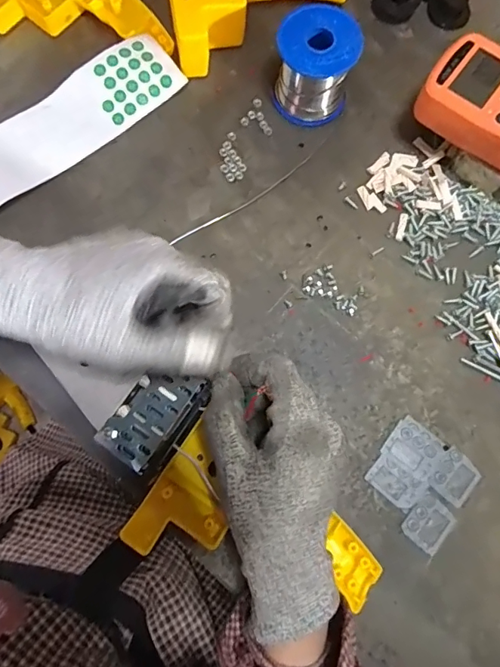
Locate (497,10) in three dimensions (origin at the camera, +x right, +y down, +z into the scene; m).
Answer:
(0.229, -0.300, 0.409)

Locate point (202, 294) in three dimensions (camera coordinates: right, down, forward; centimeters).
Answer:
(-2.8, -2.2, 25.9)

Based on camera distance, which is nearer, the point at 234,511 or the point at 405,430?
the point at 234,511

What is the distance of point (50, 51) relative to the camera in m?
0.391

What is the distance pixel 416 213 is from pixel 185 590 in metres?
0.398

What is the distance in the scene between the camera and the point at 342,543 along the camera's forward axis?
0.313 metres

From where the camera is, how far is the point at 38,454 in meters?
0.554

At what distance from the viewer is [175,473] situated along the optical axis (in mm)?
330

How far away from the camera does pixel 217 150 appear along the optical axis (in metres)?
0.376

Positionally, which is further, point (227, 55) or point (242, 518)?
point (227, 55)

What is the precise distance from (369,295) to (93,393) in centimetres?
22.2

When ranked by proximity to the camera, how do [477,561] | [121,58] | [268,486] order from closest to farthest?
[268,486] < [477,561] < [121,58]

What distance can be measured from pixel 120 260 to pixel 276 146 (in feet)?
0.661

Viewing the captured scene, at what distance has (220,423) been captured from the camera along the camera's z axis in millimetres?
259

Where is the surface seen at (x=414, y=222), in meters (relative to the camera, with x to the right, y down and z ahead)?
(0.134, -0.091, 0.365)

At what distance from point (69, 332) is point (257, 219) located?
0.190m

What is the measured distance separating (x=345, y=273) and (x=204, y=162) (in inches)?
5.91

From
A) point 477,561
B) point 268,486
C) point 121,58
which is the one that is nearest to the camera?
point 268,486

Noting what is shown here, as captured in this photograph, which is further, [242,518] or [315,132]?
[315,132]

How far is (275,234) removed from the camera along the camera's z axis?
0.367m

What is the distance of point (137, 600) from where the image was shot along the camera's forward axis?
39.6cm

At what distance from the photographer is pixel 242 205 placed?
37.0 centimetres

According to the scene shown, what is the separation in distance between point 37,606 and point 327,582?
19.3cm
